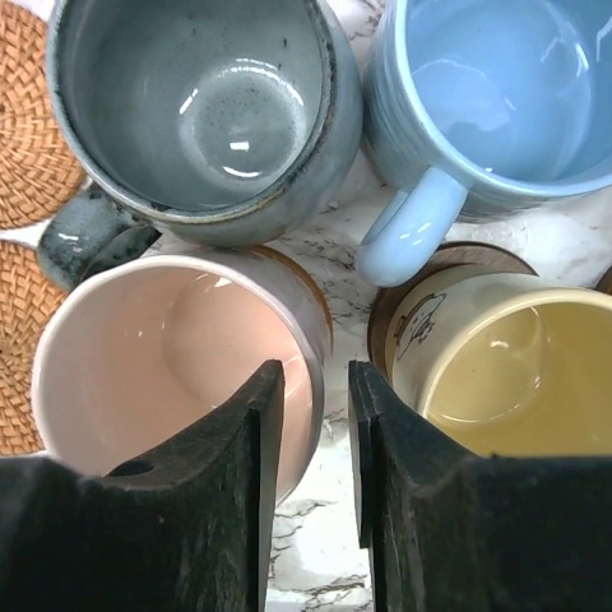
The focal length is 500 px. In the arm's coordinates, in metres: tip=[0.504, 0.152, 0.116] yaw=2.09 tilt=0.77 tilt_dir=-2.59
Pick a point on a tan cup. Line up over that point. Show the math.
Tan cup: pixel (522, 364)
Spot straight below the gripper: (316, 369)
Offset right in the picture ≈ 0.090 m
Offset up in the picture ≈ -0.016 m
Picture right, in the arm's axes = (cos(yaw), sin(yaw)) = (cos(2.09), sin(2.09)) = (-0.496, 0.868)
Picture up, in the arm's axes = (-sin(yaw), cos(yaw)) = (-0.868, -0.496)
Move = offset right × picture right + offset up × picture up = 0.090 × (-0.496, 0.868) + (-0.016) × (-0.868, -0.496) = (-0.031, 0.086) m
Target = tip + move = (0.504, 0.152) + (-0.031, 0.086) = (0.473, 0.238) m
Length of the move = √((-0.031)² + 0.086²) = 0.091 m
Lined up already (within 0.02 m)? 0.091 ≥ 0.02, so no
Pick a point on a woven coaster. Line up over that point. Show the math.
Woven coaster: pixel (3, 168)
Spot straight below the gripper: (316, 369)
Offset right in the picture ≈ -0.146 m
Offset up in the picture ≈ 0.073 m
Picture right, in the arm's axes = (cos(yaw), sin(yaw)) = (cos(2.09), sin(2.09)) = (-0.496, 0.868)
Picture up, in the arm's axes = (-sin(yaw), cos(yaw)) = (-0.868, -0.496)
Move = offset right × picture right + offset up × picture up = -0.146 × (-0.496, 0.868) + 0.073 × (-0.868, -0.496) = (0.009, -0.163) m
Target = tip + move = (0.504, 0.152) + (0.009, -0.163) = (0.513, -0.011) m
Length of the move = √(0.009² + (-0.163)²) = 0.163 m
Lined up already (within 0.02 m)? 0.163 ≥ 0.02, so no
